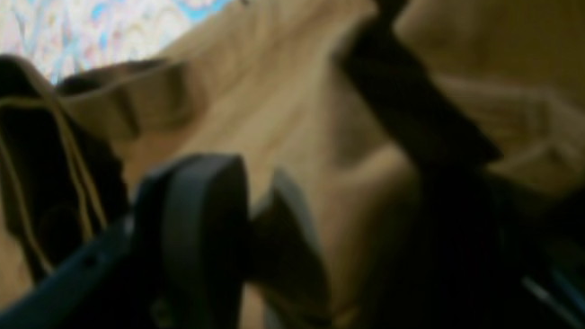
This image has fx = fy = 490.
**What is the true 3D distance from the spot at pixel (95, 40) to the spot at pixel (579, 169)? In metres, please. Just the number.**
0.326

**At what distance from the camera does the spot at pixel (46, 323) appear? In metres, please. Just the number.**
0.067

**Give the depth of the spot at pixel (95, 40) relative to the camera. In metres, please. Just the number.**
0.348

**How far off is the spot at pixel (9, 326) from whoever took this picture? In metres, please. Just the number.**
0.067

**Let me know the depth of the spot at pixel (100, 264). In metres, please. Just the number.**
0.080

